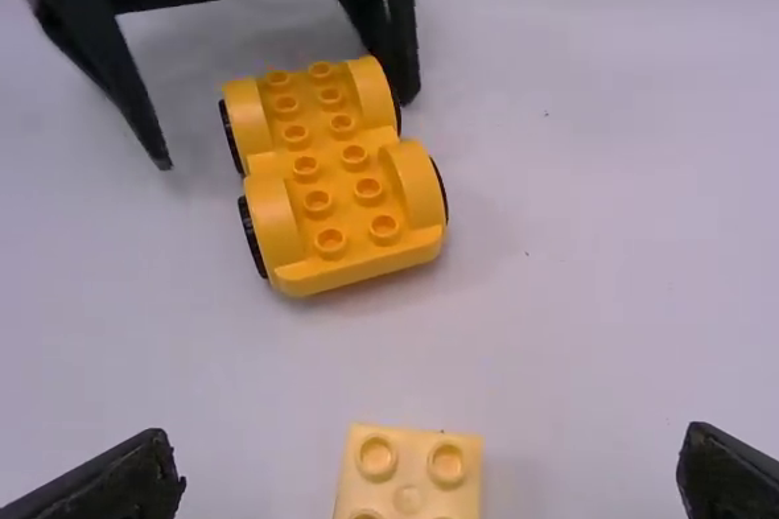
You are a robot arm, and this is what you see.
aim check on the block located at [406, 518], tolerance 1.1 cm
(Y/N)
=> N
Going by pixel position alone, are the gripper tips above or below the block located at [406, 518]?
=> above
